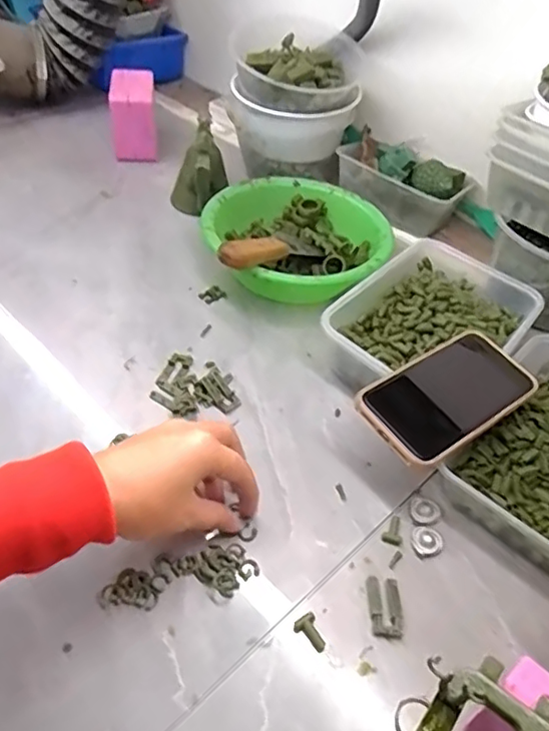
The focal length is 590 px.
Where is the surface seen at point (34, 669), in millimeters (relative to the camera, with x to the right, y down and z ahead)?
(-147, 187, 359)

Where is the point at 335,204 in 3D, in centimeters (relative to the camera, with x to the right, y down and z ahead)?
(7.2, -19.2, 69.8)

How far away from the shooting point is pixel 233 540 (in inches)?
16.77

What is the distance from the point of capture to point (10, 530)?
0.971 ft

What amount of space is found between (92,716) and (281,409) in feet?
0.890

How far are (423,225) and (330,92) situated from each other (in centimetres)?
20.0

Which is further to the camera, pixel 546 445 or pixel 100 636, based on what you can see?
pixel 546 445

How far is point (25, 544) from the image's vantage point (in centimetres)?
30.7

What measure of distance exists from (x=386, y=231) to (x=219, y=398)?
0.274m

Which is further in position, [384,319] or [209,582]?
[384,319]

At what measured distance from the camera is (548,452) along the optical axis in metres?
0.478

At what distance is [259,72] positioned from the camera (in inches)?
28.06

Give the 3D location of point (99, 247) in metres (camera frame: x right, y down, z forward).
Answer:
(-0.201, -0.135, 0.672)

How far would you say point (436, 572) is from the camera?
42.8cm

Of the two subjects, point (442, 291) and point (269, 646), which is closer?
point (269, 646)

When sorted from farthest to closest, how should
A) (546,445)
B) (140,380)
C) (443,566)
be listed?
(140,380) > (546,445) > (443,566)

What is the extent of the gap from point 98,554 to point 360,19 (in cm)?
67.3

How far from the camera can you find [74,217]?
28.74 inches

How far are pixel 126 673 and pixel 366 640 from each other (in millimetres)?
155

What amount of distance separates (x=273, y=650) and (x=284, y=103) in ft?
1.939

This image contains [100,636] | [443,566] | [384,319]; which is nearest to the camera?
[100,636]

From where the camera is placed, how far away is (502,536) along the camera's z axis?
0.447 metres

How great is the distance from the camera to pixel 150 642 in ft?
1.236
